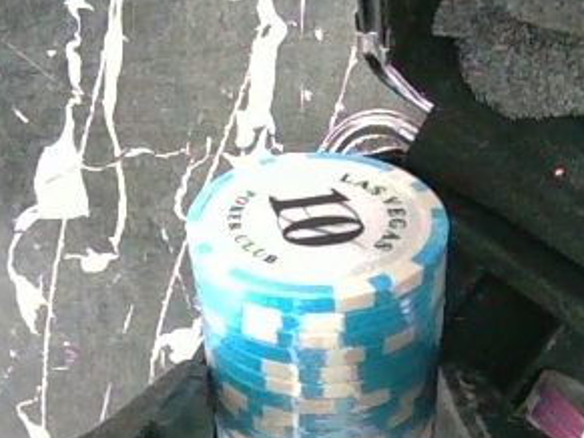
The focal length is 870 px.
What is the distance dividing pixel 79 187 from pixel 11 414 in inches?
2.33

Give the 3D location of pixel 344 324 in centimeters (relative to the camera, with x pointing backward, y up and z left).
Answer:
(-12.0, -1.5, -0.7)

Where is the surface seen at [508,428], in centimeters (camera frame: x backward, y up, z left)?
(-10.5, -2.6, -2.7)

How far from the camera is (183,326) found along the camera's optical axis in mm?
204

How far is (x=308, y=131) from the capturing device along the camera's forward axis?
0.637ft

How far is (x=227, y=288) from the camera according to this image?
0.12m

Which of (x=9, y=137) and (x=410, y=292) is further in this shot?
(x=9, y=137)

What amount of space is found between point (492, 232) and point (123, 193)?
9.4 cm

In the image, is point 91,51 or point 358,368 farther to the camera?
point 91,51

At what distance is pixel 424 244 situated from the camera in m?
0.13

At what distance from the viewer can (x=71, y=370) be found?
0.697 feet

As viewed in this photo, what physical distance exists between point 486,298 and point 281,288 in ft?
0.19

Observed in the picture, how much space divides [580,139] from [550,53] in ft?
0.06

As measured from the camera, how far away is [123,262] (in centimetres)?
20.7

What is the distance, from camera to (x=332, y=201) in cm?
13.6

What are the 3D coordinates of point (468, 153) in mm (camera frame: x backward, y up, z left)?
(-147, 11, -30)

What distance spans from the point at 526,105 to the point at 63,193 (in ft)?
0.38

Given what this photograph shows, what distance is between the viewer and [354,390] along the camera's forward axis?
0.419 ft

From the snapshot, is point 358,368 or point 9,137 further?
point 9,137

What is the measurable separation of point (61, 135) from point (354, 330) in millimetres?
113

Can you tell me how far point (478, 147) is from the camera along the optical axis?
0.478 feet
